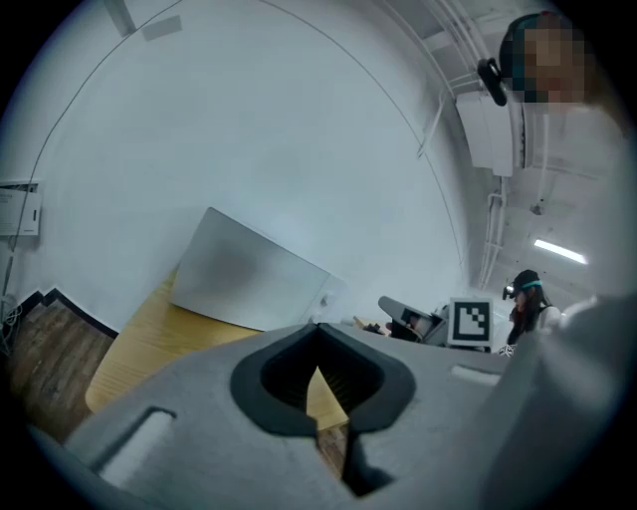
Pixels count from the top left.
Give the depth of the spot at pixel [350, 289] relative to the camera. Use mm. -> In camera coordinates, the spot at pixel [350, 289] has a depth of 959 millimeters.
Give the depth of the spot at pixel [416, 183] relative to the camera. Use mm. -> In camera coordinates, the spot at pixel [416, 183] has a depth of 1055 millimeters.
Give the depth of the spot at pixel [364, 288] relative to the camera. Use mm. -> In camera coordinates, the spot at pixel [364, 288] has a depth of 1025 millimeters.
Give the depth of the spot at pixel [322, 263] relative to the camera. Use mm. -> In camera coordinates, the spot at pixel [322, 263] has a depth of 810 millimeters.
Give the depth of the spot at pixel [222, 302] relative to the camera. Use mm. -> In camera coordinates, the spot at pixel [222, 302] has a depth of 303 millimeters.
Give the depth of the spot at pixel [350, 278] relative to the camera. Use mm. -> In camera coordinates, the spot at pixel [350, 278] has a depth of 935 millimeters.
